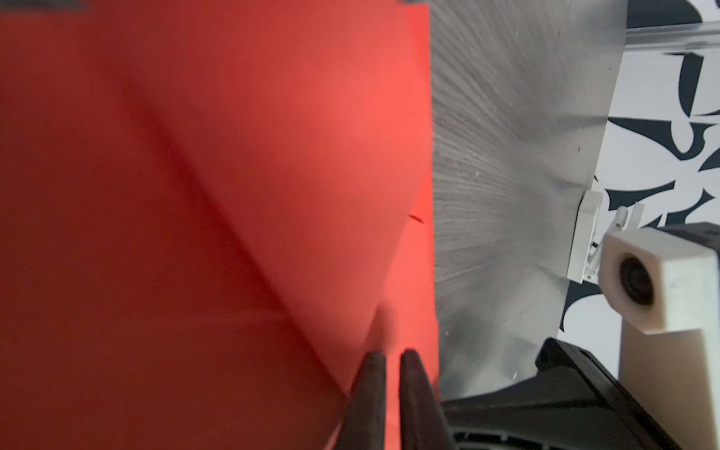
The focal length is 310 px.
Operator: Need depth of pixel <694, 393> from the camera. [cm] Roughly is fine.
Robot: 11 cm
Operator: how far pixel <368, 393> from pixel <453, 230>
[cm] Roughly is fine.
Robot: 7 cm
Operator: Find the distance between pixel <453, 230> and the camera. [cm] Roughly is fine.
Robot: 12 cm
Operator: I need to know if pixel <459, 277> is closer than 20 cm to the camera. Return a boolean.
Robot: True
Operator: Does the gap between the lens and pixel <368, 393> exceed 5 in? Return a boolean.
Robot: False
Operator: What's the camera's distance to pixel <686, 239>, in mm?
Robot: 105 mm
